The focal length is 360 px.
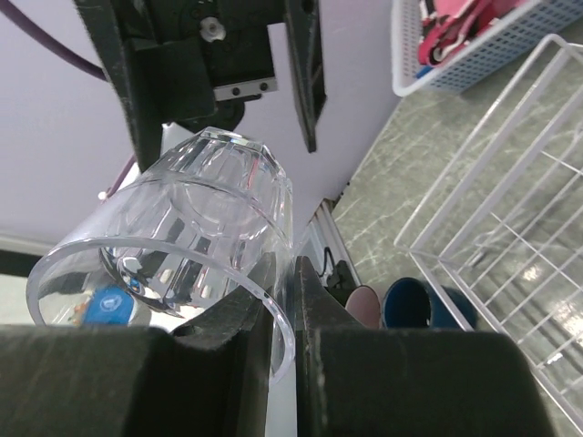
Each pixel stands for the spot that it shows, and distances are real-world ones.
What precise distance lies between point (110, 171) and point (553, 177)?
76.2 centimetres

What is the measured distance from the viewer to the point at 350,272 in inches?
28.37

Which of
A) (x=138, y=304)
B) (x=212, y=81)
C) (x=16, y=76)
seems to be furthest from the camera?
(x=16, y=76)

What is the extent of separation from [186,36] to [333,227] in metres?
0.628

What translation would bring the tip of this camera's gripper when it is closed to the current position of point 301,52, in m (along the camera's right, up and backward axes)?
(0.007, 0.109, -0.047)

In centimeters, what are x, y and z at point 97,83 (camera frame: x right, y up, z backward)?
(-35.8, 23.7, -63.0)

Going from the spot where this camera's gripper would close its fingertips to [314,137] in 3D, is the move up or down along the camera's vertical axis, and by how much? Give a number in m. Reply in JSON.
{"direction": "up", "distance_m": 0.061}

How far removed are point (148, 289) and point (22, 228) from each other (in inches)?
33.23

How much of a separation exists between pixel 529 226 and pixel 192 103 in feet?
1.328

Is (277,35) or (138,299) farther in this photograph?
(277,35)

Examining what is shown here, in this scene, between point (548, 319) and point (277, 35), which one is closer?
point (548, 319)

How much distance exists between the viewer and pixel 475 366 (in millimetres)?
32

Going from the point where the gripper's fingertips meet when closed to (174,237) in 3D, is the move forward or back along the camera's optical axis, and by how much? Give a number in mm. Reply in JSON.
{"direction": "back", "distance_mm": 56}

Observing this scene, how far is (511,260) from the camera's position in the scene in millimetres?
435

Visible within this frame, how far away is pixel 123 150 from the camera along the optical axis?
0.717 metres

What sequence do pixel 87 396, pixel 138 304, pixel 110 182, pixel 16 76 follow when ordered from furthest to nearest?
pixel 110 182, pixel 16 76, pixel 138 304, pixel 87 396

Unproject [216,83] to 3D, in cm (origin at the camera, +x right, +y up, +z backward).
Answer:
(-5.8, 9.4, -25.2)

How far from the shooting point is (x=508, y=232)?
0.448 meters

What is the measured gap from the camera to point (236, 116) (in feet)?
1.088

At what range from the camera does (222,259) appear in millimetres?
95

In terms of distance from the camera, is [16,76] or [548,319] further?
[16,76]

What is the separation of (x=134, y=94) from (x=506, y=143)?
0.470 meters

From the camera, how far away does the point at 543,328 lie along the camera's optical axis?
387 millimetres

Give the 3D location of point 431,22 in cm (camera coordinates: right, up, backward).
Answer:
(21.4, 31.3, -57.1)

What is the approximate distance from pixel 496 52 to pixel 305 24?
1.255ft

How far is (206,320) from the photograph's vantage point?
0.080m

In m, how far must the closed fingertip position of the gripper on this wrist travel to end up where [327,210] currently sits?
0.729
